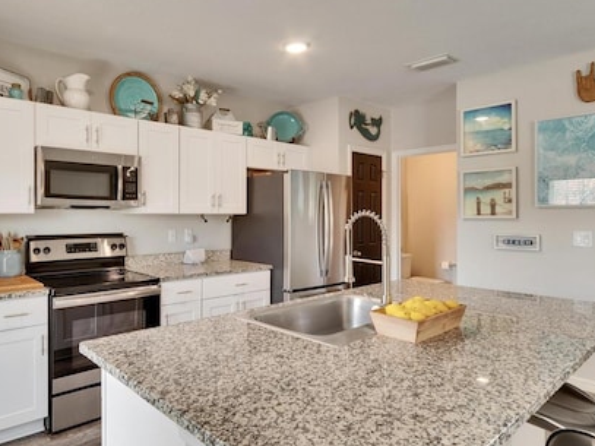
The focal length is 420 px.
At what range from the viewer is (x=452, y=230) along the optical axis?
6533 mm

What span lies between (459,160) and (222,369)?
3.44m

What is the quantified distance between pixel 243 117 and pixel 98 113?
1655 mm

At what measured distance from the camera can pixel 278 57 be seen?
3.13 metres

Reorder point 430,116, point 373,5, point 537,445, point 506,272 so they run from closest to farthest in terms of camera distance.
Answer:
point 537,445, point 373,5, point 506,272, point 430,116

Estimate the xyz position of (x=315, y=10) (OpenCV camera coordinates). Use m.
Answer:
(0.09, -1.23, 2.44)

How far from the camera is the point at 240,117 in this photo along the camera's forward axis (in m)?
4.15

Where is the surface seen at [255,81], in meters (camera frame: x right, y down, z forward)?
(-0.40, -1.27, 3.67)

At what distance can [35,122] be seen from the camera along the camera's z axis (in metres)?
2.46

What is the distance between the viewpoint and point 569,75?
135 inches

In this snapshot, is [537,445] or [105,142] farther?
[105,142]

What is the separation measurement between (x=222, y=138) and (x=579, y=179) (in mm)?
2749

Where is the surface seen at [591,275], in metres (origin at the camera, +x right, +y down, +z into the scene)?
(2.11, 0.38, 3.36)

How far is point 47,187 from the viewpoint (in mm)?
2475

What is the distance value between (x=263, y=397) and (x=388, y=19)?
2.41 m

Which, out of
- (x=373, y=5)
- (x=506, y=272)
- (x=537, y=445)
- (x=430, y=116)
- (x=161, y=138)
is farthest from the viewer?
(x=430, y=116)

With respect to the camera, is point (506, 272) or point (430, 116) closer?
point (506, 272)

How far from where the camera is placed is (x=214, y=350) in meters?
1.27

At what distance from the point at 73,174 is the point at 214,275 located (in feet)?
4.03

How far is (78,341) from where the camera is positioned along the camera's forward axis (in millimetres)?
2392

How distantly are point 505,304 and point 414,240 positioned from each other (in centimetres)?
483

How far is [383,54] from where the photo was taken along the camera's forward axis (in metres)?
3.18

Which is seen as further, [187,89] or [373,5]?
[187,89]
